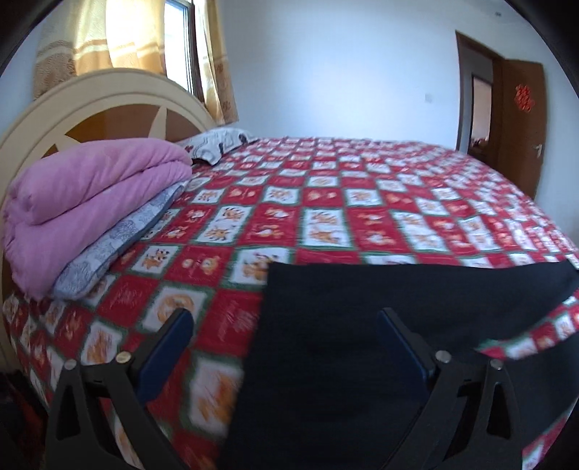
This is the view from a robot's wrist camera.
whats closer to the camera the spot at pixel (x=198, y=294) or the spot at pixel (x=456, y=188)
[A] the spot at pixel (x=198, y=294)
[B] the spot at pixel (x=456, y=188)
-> A
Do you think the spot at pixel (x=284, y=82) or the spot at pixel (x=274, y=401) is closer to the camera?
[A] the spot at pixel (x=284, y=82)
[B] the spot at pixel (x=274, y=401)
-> B
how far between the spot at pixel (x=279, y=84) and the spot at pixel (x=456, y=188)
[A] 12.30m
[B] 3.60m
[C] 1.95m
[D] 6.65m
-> C
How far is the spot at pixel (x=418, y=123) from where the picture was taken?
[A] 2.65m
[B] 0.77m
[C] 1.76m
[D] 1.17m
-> C
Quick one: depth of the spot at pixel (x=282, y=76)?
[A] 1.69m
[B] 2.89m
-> A
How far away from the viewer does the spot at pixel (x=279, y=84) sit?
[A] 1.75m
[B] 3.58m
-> A
